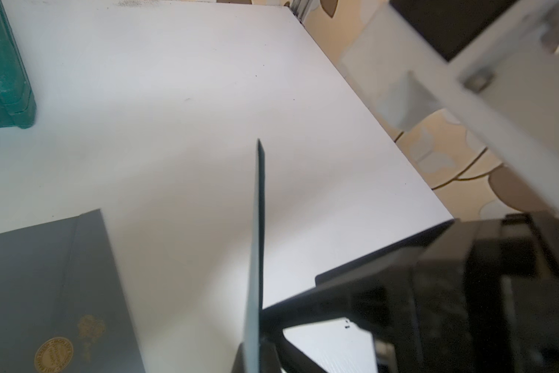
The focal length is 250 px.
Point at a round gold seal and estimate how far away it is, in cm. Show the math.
Position in the image: (54, 355)
Edges: (42, 344), (65, 367)
Size in pixels = sqrt((65 - 42)^2 + (367 - 344)^2) = 33 px
True size: about 2.5 cm
Distance = focal length * true size / size in pixels = 250 * 2.5 / 33 = 18.9 cm
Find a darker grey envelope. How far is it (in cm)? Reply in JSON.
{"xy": [34, 278], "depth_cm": 21.4}
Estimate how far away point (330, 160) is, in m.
0.414
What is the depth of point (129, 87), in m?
0.335
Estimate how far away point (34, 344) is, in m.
0.196
